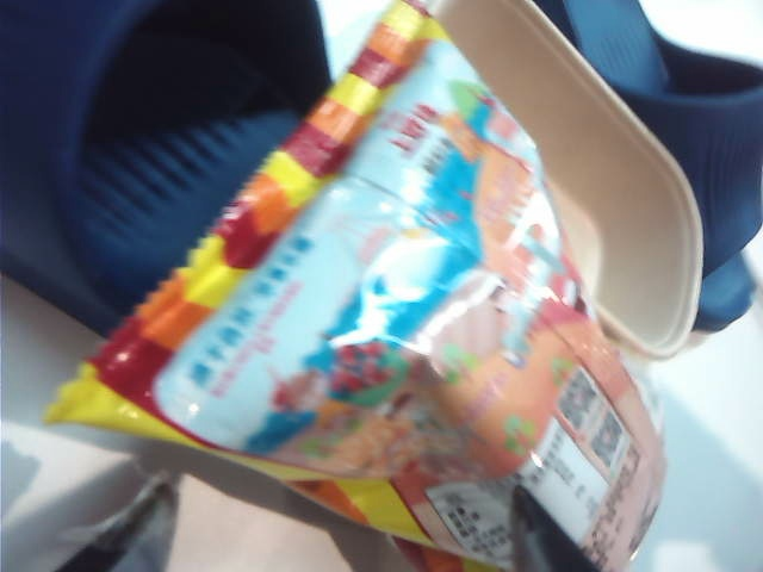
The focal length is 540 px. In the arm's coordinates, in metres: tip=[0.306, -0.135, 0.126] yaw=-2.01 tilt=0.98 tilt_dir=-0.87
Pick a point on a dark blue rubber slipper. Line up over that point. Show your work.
Dark blue rubber slipper: pixel (700, 101)
Going straight down, the gripper lands at: (201, 492)
Offset right in the picture: about 0.198 m
Offset up in the picture: about 0.187 m
Picture right, in the arm's axes = (cos(yaw), sin(yaw)) = (cos(-2.01), sin(-2.01)) = (-0.425, -0.905)
Picture up, in the arm's axes = (-sin(yaw), cos(yaw)) = (0.905, -0.425)
Move = offset right * picture right + offset up * picture up = 0.198 * (-0.425, -0.905) + 0.187 * (0.905, -0.425) = (0.085, -0.259) m
New position = tip + move = (0.306, -0.135) + (0.085, -0.259) = (0.391, -0.394) m
Distance to move = sqrt(0.085^2 + (-0.259)^2) = 0.273 m
Lined up before moving (within 0.02 m)? 0.273 >= 0.02, so no
